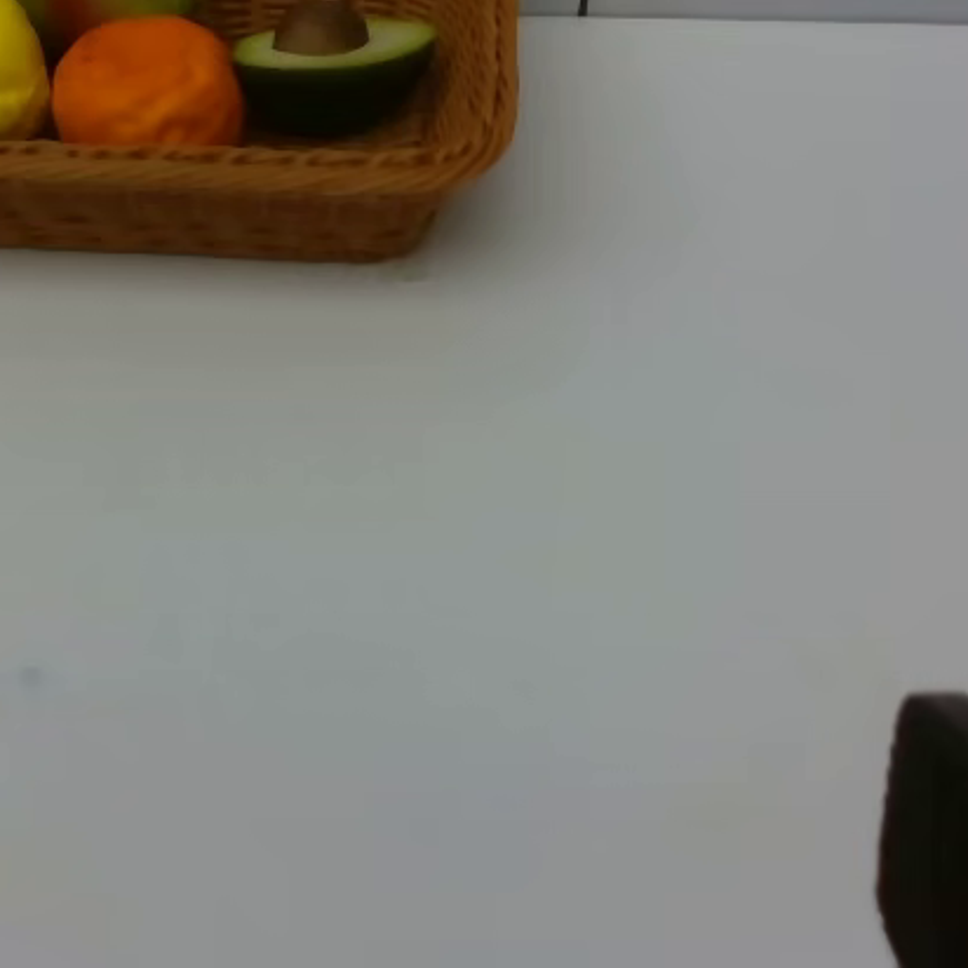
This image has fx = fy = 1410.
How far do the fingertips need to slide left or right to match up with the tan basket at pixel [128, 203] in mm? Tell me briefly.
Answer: Close to 63 mm to the left.
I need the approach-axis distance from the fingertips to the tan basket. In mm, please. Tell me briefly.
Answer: 421 mm in the pointing direction.
